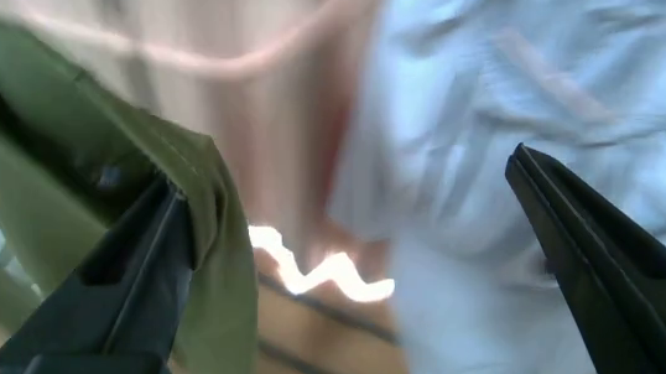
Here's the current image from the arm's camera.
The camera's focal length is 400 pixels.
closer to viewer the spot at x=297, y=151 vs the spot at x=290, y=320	The spot at x=297, y=151.
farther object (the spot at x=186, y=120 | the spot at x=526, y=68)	The spot at x=186, y=120.
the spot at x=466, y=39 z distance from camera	36.0 cm.
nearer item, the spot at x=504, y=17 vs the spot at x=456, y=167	The spot at x=504, y=17.
